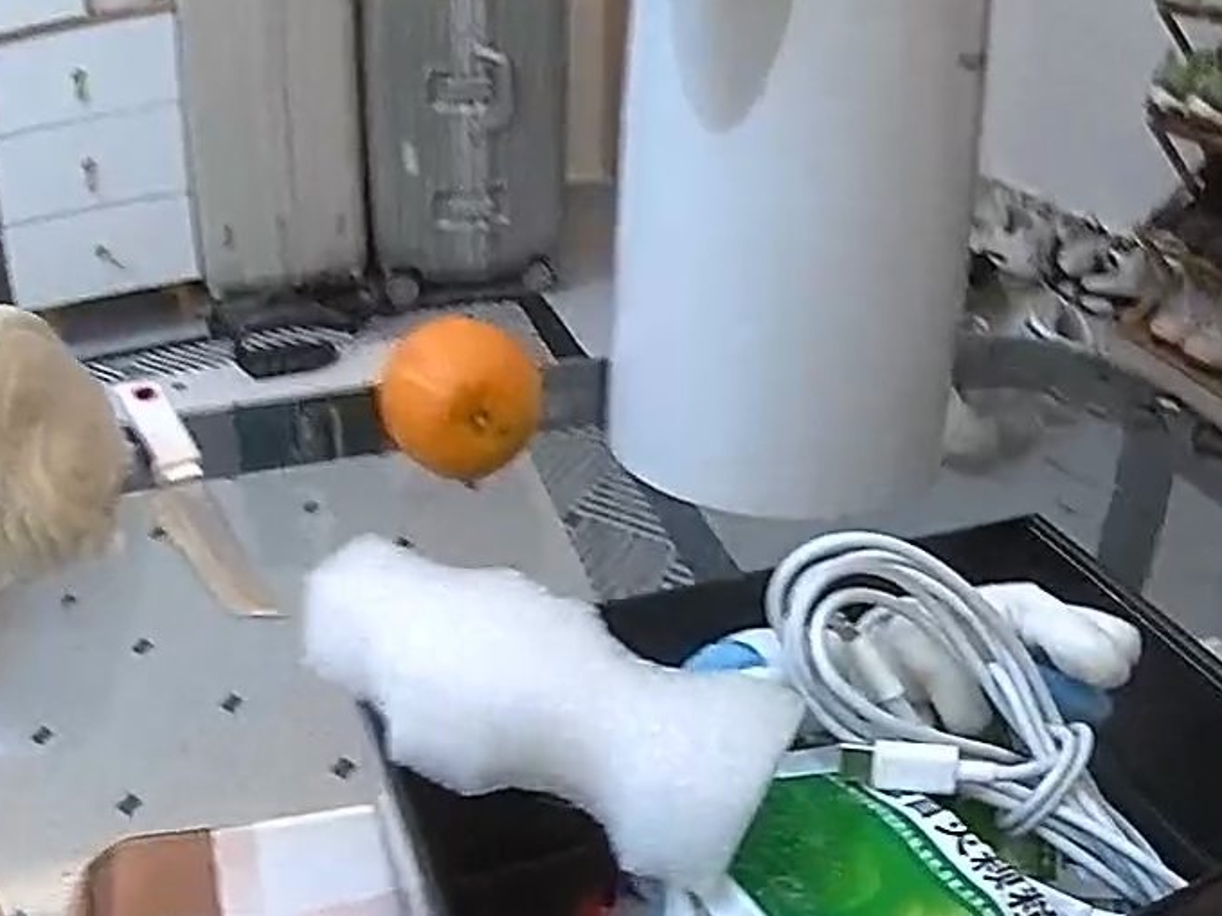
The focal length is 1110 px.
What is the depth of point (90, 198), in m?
1.57
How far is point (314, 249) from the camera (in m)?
1.75
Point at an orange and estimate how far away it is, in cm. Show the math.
Pixel: (459, 396)
Opposite edges: (403, 339), (518, 454)
Size in pixels = √((518 − 403)² + (454 − 339)²) = 163 px
Real size ≈ 6.4 cm
Depth = focal length × real size ÷ size in pixels = 1110 × 6.4 ÷ 163 = 43.6 cm
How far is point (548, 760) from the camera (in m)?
0.19
